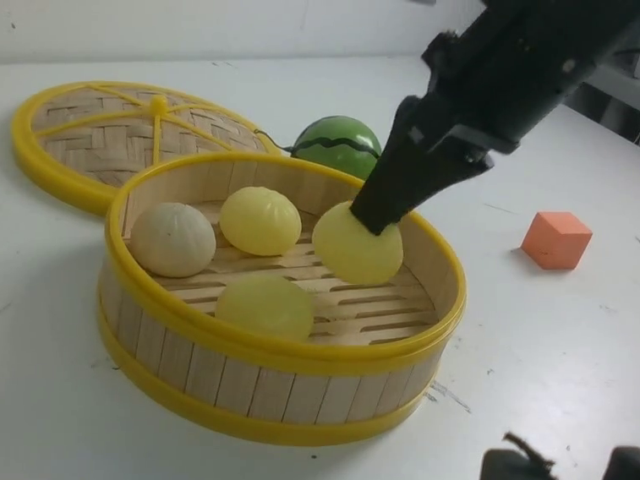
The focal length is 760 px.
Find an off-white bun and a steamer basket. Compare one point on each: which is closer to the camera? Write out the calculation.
Off-white bun: at (171, 240), depth ≈ 44.0 cm
Steamer basket: at (268, 397), depth ≈ 38.8 cm
Depths: 38.8 < 44.0
Closer to the camera: steamer basket
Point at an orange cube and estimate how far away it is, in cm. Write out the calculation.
Position in the image: (557, 240)
Opposite edges: (542, 268), (570, 212)
Size in pixels = sqrt((570 - 542)^2 + (268 - 212)^2) = 63 px
Actual size ≈ 5.1 cm
Depth = focal length * actual size / size in pixels = 760 * 5.1 / 63 = 61.5 cm
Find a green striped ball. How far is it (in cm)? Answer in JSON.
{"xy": [336, 140], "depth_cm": 57.4}
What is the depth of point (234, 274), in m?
0.470
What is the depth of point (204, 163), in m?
0.508
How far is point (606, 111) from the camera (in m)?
1.303
